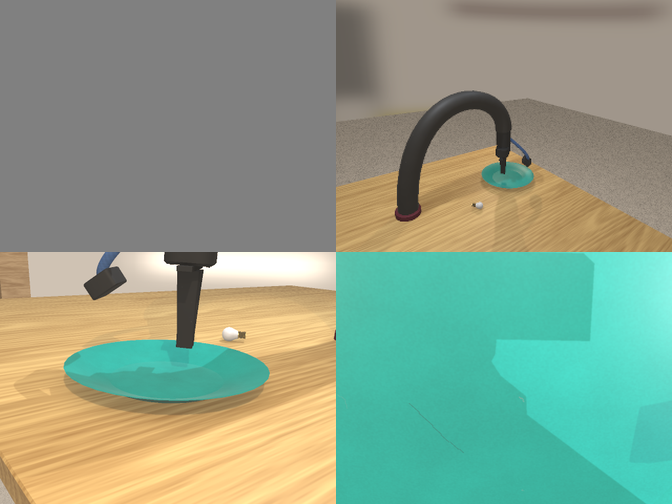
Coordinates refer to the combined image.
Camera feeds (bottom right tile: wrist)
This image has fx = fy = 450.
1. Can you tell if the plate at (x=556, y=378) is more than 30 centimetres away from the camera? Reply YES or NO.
NO
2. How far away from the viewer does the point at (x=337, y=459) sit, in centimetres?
14.2 centimetres
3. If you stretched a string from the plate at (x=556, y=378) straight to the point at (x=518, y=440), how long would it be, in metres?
0.024 metres
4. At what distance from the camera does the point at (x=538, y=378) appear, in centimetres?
11.9 centimetres
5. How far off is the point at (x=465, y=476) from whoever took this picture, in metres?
0.142 metres
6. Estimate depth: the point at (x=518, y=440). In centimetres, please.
13.2 centimetres
